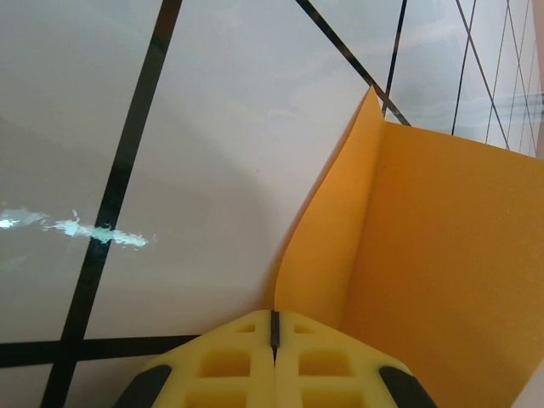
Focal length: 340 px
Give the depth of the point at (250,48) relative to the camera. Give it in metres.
I'd say 0.09 m.
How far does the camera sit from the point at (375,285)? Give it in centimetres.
Around 12 cm.
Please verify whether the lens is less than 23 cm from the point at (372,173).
yes
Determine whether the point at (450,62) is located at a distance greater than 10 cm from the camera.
yes
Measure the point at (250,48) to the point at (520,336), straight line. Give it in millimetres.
Roughly 108 mm in a straight line.
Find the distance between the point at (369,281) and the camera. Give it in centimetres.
Approximately 13 cm.
